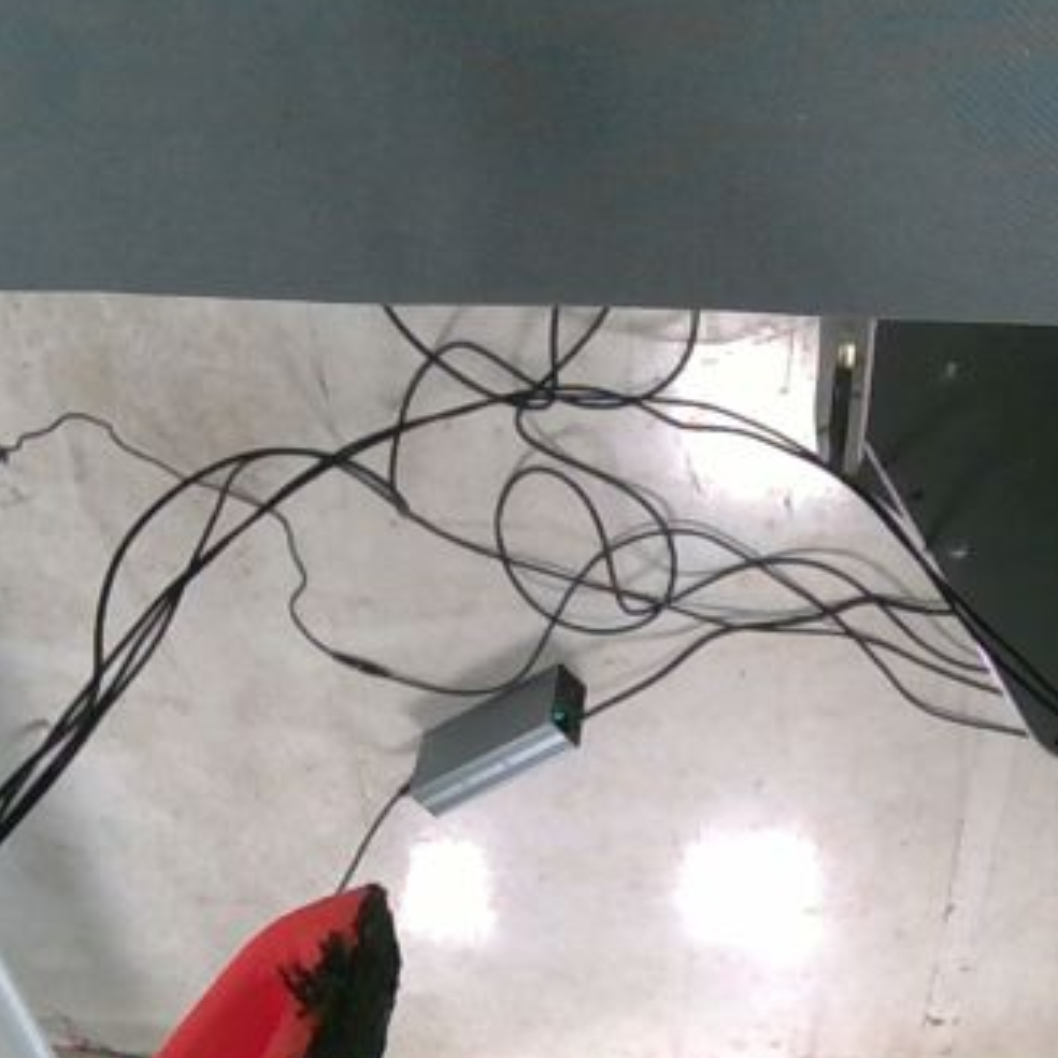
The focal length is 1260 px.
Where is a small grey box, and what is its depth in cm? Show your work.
Location: (495, 737)
Endpoints: (408, 785), (586, 694)
Size in pixels = √((586 − 408)² + (785 − 694)²) = 200 px
Actual size ≈ 22.2 cm
Distance = focal length × actual size / size in pixels = 1260 × 22.2 / 200 = 139.9 cm
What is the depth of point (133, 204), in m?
0.189
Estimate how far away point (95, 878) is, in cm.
166.6
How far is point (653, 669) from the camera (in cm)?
141.0
